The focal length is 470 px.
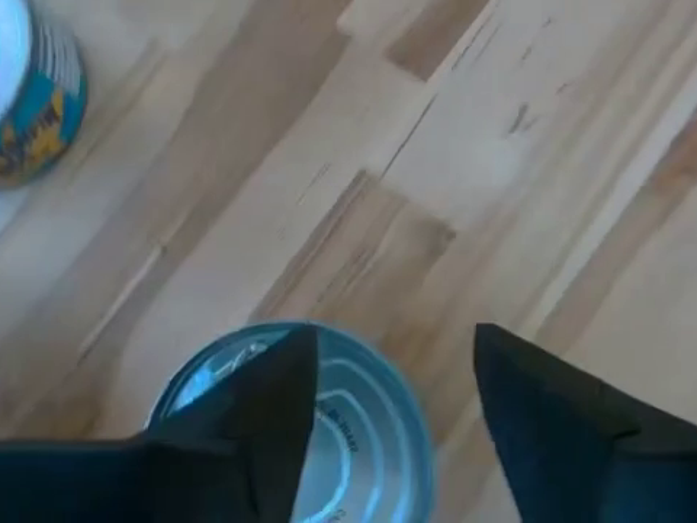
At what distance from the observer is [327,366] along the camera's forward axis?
0.440 feet

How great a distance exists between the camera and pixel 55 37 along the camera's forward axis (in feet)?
0.585

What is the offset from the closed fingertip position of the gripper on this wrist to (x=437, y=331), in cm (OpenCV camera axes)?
(2.0, 0.6, 6.2)

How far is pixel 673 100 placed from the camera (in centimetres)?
17.5

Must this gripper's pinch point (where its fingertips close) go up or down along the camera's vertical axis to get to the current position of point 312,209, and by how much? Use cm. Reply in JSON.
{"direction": "up", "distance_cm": 4.0}

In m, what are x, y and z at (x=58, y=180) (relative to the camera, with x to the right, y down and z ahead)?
(-0.114, -0.032, 0.187)

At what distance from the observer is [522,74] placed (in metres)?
0.180

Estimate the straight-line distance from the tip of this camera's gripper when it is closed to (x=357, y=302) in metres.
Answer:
0.066

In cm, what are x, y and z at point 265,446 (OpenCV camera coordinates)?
(-1.2, 2.6, 6.6)

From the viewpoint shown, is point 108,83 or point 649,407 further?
point 108,83

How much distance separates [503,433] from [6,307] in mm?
187

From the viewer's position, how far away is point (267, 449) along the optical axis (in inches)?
2.61

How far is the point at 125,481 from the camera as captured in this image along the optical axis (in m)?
0.036

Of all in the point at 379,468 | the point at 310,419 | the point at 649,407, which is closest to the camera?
the point at 649,407

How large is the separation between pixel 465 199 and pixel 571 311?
0.056 meters

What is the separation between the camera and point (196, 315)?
17.8 cm

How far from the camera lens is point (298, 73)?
186 mm

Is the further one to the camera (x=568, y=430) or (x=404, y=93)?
(x=404, y=93)

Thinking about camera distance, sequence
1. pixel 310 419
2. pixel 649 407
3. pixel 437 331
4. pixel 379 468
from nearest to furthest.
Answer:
pixel 649 407, pixel 310 419, pixel 379 468, pixel 437 331

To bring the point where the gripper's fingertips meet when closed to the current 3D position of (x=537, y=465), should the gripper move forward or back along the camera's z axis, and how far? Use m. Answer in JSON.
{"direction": "back", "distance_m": 0.033}

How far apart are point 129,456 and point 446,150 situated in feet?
0.536

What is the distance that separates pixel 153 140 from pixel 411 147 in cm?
10.1

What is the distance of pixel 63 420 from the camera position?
6.94 inches

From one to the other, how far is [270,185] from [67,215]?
0.081 meters

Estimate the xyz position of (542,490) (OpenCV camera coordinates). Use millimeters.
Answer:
(32, 37, 75)

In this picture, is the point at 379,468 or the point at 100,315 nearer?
the point at 379,468

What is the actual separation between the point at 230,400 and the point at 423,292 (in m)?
0.114
